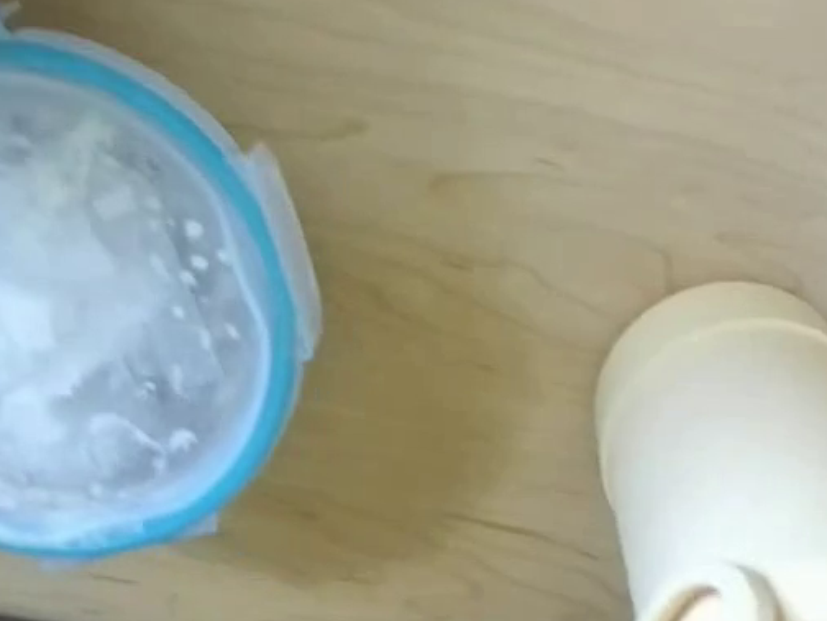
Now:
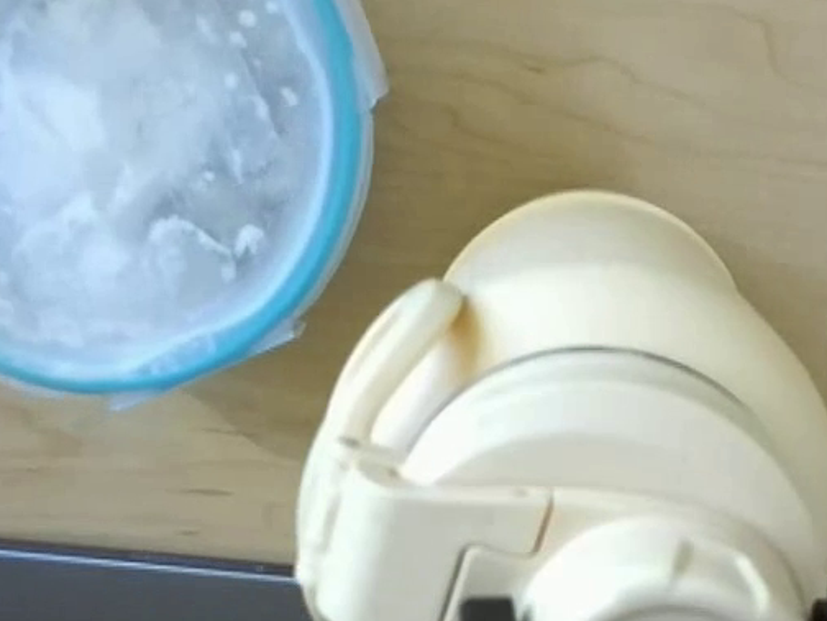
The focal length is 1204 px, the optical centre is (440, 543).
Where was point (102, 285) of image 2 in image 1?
[39, 459]
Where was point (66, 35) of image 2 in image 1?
[24, 253]
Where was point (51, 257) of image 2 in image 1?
out of view
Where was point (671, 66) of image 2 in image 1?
[579, 280]
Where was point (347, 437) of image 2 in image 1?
moved
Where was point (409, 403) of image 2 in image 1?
moved
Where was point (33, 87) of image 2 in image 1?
out of view
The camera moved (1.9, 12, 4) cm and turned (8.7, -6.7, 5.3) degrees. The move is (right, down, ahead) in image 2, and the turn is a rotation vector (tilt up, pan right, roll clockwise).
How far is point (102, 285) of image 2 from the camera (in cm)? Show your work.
Same point in image 1: (39, 459)
Lens distortion: small
With the camera's turn undone = (39, 459) rotated by (-8.7, 6.7, -5.3) degrees = (192, 672)
Parallax in y = 672 - 285 = 387 px
Pixels from centre = 672 - 543 = 129 px
Depth = (focal length * move down - pixels from centre * move ahead) / parallax = (1204 * 12 - 129 * 4) / 387 = (14448 - 516) / 387 = 13932 / 387 = 36.0 cm
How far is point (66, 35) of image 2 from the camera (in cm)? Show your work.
Same point in image 1: (24, 253)
Lens distortion: small
With the camera's turn undone = (24, 253) rotated by (-8.7, 6.7, -5.3) degrees = (168, 478)
Parallax in y = 478 - 35 = 443 px
Pixels from centre = 478 - 543 = -65 px
Depth = (focal length * move down - pixels from centre * move ahead) / parallax = (1204 * 12 - (-65) * 4) / 443 = (14448 - (-260)) / 443 = 14708 / 443 = 33.2 cm
